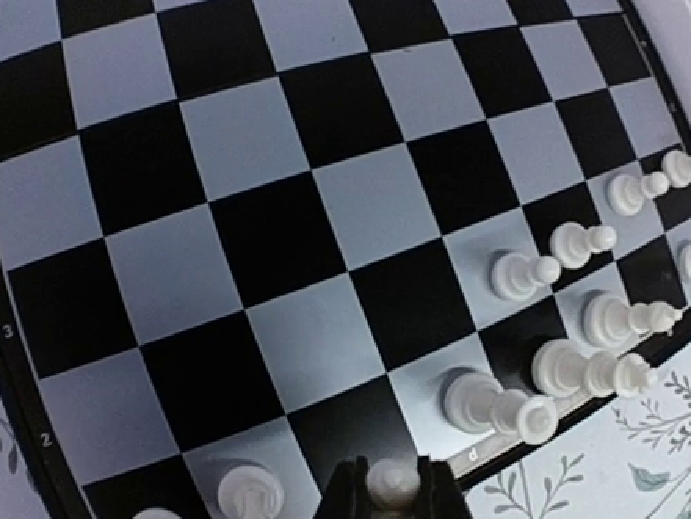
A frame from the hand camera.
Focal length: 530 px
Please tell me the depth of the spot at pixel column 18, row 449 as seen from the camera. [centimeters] 14.1 cm.
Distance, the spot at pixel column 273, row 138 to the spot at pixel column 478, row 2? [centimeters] Looks like 9.5 cm.
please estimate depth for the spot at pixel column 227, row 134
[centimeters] 15.0 cm, roughly.
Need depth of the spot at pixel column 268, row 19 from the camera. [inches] 6.2 in.
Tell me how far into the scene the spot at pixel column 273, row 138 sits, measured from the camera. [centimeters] Somewhere near 15.3 cm.
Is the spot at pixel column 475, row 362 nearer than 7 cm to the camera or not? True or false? False.
